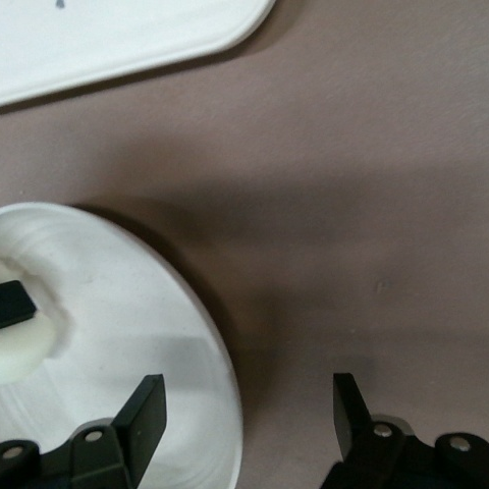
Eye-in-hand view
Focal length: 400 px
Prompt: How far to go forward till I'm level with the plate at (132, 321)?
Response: 50 mm

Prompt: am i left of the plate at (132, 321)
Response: no

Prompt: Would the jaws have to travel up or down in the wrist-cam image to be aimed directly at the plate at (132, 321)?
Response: up

